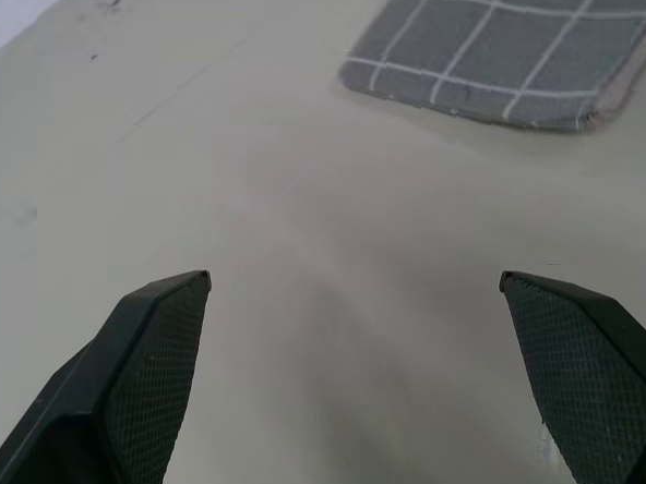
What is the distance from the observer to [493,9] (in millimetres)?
187

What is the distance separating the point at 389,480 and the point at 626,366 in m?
0.07

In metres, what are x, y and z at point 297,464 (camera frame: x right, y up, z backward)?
(-0.007, -0.063, -0.120)

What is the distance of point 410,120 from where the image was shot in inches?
7.00

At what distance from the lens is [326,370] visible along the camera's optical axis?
133 millimetres

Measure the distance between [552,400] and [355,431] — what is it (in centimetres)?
5.7

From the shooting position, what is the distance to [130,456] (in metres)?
0.06

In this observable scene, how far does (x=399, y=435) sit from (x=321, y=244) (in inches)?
2.84

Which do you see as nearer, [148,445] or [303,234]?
[148,445]

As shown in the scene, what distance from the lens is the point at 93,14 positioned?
441 millimetres

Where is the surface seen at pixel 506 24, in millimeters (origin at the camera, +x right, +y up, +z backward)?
(76, 90, -179)

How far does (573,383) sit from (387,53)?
0.17 metres

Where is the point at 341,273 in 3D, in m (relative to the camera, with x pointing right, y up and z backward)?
(0.006, -0.011, -0.150)

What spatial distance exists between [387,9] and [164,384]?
215 mm

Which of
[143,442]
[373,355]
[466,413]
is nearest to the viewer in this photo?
[143,442]

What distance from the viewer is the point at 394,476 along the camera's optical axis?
0.358 feet

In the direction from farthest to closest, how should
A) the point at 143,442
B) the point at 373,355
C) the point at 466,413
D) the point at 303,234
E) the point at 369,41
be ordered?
1. the point at 369,41
2. the point at 303,234
3. the point at 373,355
4. the point at 466,413
5. the point at 143,442

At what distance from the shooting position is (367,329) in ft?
0.44

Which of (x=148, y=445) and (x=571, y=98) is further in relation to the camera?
(x=571, y=98)

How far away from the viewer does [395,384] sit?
12.1cm

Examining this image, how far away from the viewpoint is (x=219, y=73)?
0.27m

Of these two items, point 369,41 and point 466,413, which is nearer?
point 466,413

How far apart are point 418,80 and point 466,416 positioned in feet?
0.46
